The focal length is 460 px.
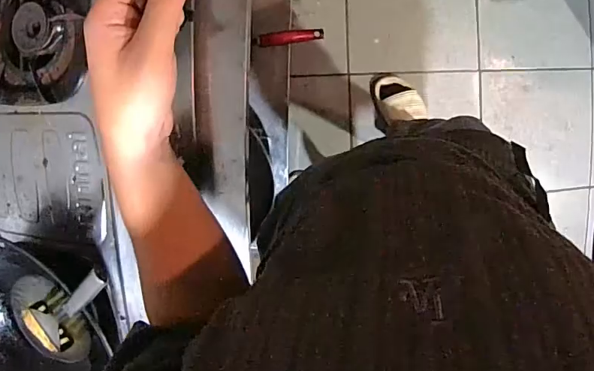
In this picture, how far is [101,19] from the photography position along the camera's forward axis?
25.0cm

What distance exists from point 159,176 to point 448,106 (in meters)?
1.226

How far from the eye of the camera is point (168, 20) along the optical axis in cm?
24.2

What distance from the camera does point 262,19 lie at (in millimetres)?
1245

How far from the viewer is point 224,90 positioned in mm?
671

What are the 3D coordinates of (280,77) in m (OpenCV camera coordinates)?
(-0.049, -0.300, 1.273)

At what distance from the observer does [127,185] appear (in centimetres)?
29.3

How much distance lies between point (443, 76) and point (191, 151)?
0.976 metres

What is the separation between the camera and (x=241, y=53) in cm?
65.1

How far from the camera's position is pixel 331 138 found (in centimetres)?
143.6

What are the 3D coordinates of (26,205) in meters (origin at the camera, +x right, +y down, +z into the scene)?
(-0.402, 0.046, 0.603)

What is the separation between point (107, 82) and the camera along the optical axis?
254 mm

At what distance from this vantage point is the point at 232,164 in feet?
2.210

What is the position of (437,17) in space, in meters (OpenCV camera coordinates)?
(0.425, -0.509, 1.295)
